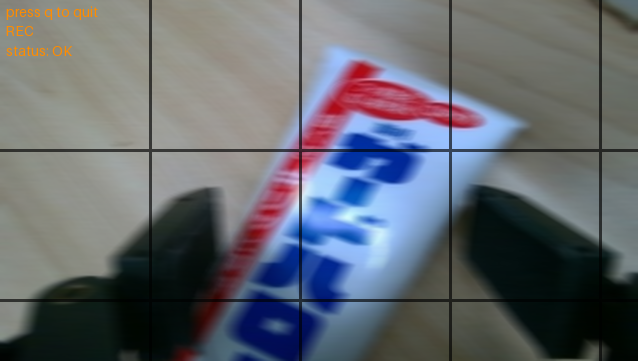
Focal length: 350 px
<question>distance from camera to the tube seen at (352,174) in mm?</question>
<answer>95 millimetres</answer>
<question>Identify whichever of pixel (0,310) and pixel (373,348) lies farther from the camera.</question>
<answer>Pixel (0,310)</answer>
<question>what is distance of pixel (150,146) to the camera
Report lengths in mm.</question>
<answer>127 millimetres</answer>
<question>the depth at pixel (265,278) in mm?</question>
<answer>90 millimetres</answer>
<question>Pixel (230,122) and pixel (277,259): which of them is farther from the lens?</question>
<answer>Pixel (230,122)</answer>
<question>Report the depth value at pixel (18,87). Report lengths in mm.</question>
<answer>141 millimetres</answer>
